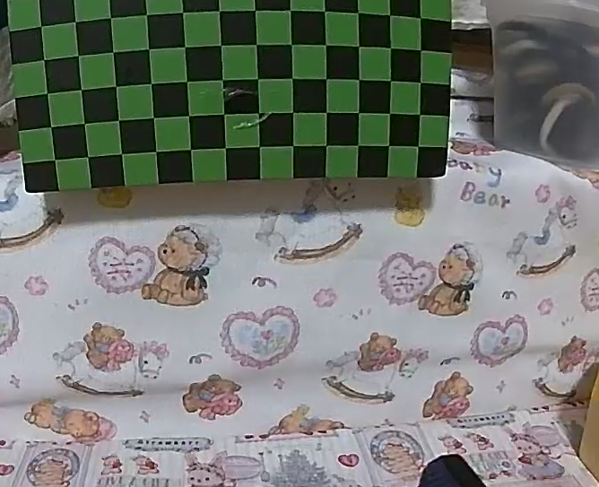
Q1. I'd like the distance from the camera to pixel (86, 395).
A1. 9.8in.

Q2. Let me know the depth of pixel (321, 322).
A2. 10.1in.

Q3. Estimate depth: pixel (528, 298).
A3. 11.0in.

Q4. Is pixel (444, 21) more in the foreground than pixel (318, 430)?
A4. Yes.

